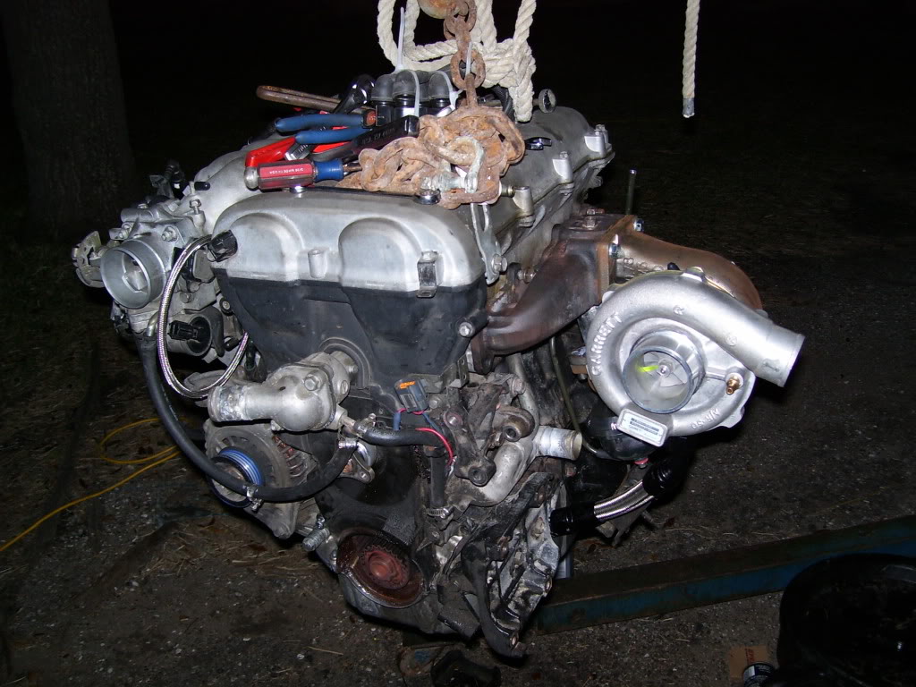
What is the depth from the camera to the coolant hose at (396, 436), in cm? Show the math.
Edge pixels: (353, 431), (440, 444)
Physical size parallel to the image plane ≈ 8.6 cm
Apparent size = √((440 − 353)² + (444 − 431)²) = 88 px
Focal length ≈ 950 px
Depth = focal length × physical size / apparent size = 950 × 8.6 / 88 = 92.8 cm
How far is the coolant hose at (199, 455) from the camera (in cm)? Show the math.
Edge pixels: (137, 345), (349, 461)
Physical size parallel to the image plane ≈ 24.2 cm
Apparent size = √((349 − 137)² + (461 − 345)²) = 242 px
Depth = focal length × physical size / apparent size = 950 × 24.2 / 242 = 95.0 cm
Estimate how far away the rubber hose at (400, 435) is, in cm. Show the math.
Edge pixels: (346, 430), (441, 443)
Physical size parallel to the image plane ≈ 9.3 cm
Apparent size = √((441 − 346)² + (443 − 430)²) = 96 px
Depth = focal length × physical size / apparent size = 950 × 9.3 / 96 = 92.0 cm
